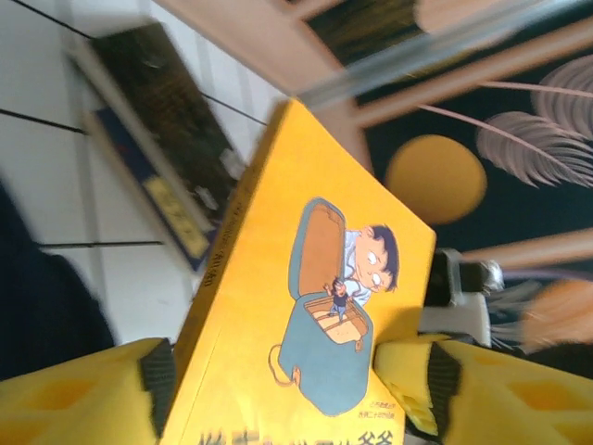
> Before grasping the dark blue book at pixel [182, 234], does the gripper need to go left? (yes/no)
yes
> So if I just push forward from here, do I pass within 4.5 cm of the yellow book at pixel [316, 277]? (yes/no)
yes
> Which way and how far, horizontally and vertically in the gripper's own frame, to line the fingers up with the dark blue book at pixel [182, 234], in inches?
It's 4.7 in to the left and 4.2 in down.
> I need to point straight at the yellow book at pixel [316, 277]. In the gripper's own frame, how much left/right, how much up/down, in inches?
The in-plane displacement from the gripper axis to the yellow book at pixel [316, 277] amounts to 0.3 in to the right and 1.0 in down.
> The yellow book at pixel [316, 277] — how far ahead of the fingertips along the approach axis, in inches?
Roughly 2.8 in ahead of the tips.
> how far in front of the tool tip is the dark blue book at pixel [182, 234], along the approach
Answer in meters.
0.268 m from the fingertips.
